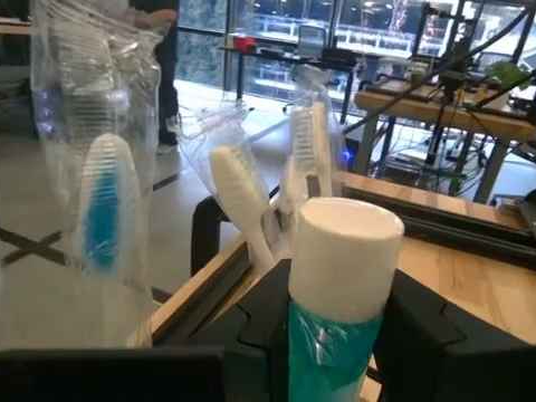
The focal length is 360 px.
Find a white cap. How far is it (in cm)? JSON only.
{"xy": [348, 230], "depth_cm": 7.1}
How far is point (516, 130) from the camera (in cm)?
145.0
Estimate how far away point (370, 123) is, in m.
1.712
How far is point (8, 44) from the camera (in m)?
2.757
